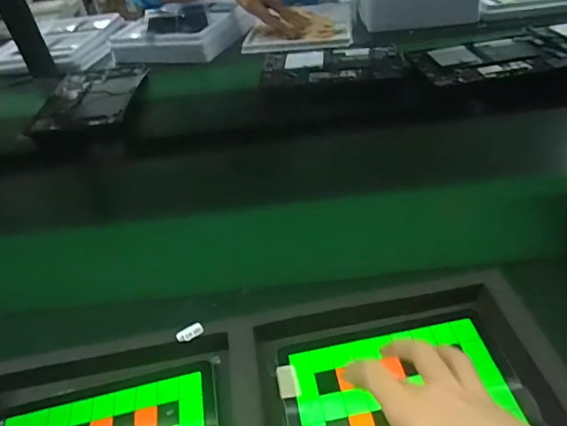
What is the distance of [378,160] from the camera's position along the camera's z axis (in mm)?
778

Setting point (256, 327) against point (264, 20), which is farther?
point (264, 20)

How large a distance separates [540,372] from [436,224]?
273mm

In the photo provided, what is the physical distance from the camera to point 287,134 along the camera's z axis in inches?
31.23

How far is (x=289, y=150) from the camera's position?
797mm

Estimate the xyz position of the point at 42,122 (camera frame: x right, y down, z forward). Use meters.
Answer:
(-0.417, -0.157, 0.761)

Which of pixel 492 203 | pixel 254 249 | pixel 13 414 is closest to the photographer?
pixel 13 414

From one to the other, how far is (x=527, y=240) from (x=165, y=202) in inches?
21.32

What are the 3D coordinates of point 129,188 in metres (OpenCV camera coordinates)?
(-0.257, -0.040, 0.735)

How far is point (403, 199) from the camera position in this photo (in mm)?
578

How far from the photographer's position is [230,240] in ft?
1.885

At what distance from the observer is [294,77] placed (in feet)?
2.592

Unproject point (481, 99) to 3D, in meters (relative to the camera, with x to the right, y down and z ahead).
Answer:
(0.314, -0.180, 0.699)

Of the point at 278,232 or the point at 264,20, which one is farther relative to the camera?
the point at 264,20

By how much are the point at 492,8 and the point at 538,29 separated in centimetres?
17.1

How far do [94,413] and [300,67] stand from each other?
0.680 meters

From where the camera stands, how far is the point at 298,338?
358 mm

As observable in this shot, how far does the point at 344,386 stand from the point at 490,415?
11.1 centimetres

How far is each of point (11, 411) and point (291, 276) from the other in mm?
341

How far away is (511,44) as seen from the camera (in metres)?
0.797

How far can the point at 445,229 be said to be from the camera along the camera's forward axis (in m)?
0.550

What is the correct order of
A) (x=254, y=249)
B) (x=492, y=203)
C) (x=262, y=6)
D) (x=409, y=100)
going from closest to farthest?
(x=492, y=203)
(x=254, y=249)
(x=409, y=100)
(x=262, y=6)

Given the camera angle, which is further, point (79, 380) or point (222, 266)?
point (222, 266)
